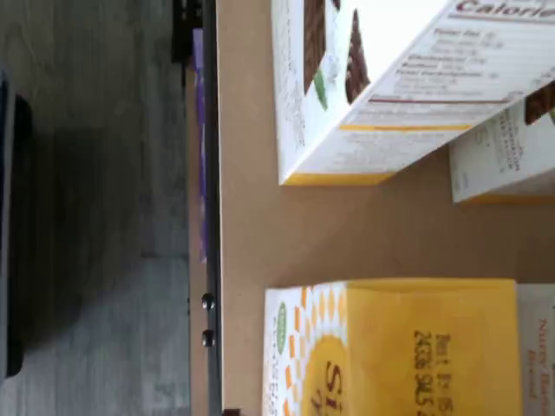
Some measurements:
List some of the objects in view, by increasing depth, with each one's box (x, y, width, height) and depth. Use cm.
1. yellow and white box: [262, 279, 260, 137]; 11.9 cm
2. yellow and white box: [271, 0, 284, 185]; 14.1 cm
3. yellow and white box: [450, 82, 105, 121]; 23.0 cm
4. purple object: [193, 29, 13, 234]; 75.3 cm

